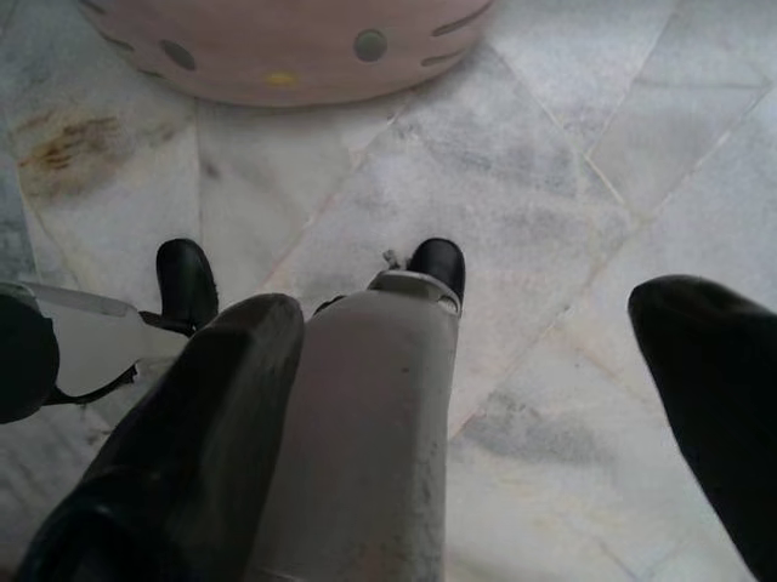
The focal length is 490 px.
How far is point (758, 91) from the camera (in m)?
0.572
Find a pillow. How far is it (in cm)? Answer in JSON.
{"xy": [285, 50], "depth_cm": 45.0}
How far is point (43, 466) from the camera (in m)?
0.696
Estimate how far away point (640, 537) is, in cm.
63.2
